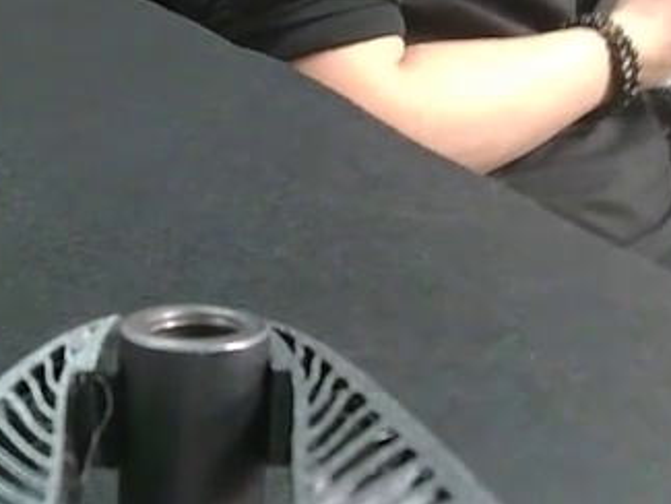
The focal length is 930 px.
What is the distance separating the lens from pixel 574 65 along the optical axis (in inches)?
21.22

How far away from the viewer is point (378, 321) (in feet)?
1.056

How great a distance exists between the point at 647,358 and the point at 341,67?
0.222 m

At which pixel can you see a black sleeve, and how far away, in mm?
(186, 461), 118 mm

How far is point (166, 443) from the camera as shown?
0.387ft

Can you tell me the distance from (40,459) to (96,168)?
25.8 centimetres

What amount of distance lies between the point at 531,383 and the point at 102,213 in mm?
159

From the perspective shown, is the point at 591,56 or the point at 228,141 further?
the point at 591,56

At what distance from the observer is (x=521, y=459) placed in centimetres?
29.5

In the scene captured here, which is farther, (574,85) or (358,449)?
(574,85)

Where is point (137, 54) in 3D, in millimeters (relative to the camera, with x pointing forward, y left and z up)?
(416, 91, 90)

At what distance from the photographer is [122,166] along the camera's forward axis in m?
0.350

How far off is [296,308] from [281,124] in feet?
0.380

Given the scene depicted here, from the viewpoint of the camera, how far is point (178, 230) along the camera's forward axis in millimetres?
330

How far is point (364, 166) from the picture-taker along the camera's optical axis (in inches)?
15.43

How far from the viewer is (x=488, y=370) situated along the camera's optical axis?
0.320 m

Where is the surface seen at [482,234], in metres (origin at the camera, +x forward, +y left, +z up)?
(0.377, -0.058, 0.007)

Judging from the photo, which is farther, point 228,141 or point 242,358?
point 228,141
